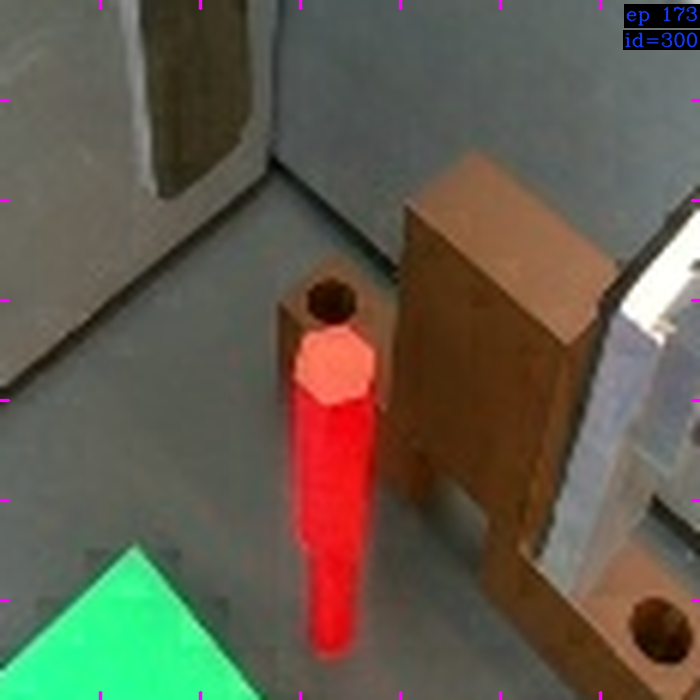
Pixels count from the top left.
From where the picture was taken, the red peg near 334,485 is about twenty-six centimetres away.
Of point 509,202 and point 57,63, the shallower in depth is point 509,202.
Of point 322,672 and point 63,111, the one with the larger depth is point 63,111.
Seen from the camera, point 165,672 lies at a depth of twenty-eight centimetres.
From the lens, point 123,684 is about twenty-seven centimetres away.
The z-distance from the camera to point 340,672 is thirty-one centimetres.
